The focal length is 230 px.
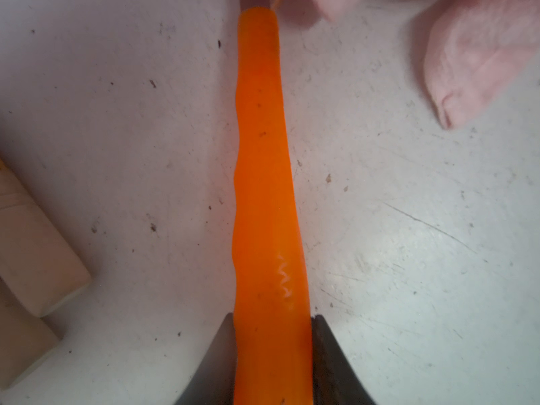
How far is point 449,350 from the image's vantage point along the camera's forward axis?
11.5cm

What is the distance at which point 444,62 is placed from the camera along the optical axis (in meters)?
0.101

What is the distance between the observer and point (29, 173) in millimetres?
113

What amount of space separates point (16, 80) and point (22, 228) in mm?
68

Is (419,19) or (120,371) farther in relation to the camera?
(120,371)

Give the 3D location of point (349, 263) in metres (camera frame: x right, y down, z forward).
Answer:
(0.040, 0.028, 0.113)

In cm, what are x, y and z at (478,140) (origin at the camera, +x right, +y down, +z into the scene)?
(9.6, -2.7, 10.3)

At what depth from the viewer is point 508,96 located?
10.1 cm

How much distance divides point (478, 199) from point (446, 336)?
0.216ft

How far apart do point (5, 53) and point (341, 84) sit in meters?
0.159

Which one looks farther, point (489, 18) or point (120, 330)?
point (120, 330)

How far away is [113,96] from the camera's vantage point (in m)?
0.108

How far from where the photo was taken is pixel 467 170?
0.344 ft

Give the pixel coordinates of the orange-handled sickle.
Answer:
[266, 193]

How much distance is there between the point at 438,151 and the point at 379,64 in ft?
0.152

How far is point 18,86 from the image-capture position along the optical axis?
0.355 feet

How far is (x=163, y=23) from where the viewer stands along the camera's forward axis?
0.103m
